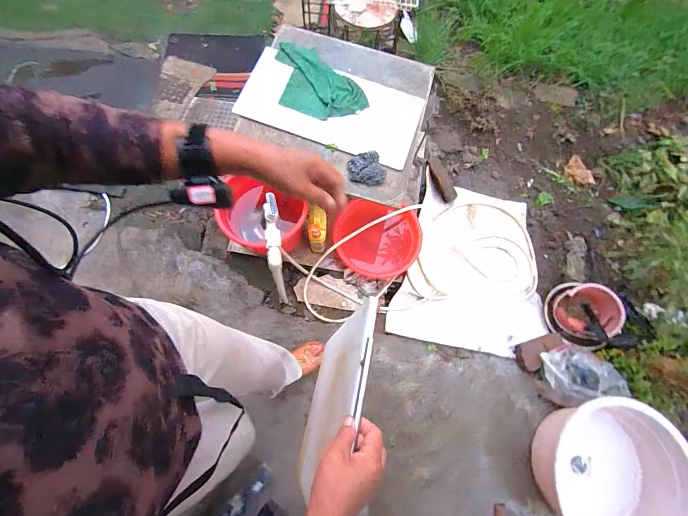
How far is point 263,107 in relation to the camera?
1068 mm

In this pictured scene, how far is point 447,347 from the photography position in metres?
1.299

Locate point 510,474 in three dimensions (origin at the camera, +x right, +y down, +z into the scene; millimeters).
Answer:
(612, 799, 1161)

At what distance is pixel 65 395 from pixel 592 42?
2.478 metres

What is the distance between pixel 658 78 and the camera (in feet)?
5.315

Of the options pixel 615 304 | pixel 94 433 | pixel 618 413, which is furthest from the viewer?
pixel 615 304

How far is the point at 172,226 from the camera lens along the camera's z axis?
4.702 ft

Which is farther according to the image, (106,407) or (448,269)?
(448,269)

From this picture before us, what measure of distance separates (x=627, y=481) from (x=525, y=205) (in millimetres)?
1172

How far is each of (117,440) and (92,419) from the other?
0.023m

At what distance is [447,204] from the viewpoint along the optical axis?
5.245ft

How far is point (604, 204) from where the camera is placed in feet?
5.402

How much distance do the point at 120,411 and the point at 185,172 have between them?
10.80 inches

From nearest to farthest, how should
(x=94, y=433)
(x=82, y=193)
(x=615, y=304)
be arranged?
1. (x=94, y=433)
2. (x=615, y=304)
3. (x=82, y=193)

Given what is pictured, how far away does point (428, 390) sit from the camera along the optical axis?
1.258m

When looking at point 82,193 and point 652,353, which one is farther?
point 82,193

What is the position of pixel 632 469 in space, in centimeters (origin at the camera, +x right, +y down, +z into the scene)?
(97.0, 71.0, 106.0)

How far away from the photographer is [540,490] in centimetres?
112.0

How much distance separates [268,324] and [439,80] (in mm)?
1519

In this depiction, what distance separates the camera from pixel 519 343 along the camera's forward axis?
130.4 cm

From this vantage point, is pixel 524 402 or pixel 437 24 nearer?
pixel 524 402

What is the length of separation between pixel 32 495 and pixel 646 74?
249.6 cm

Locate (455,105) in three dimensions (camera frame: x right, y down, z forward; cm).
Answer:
(59.6, -81.5, 168.8)
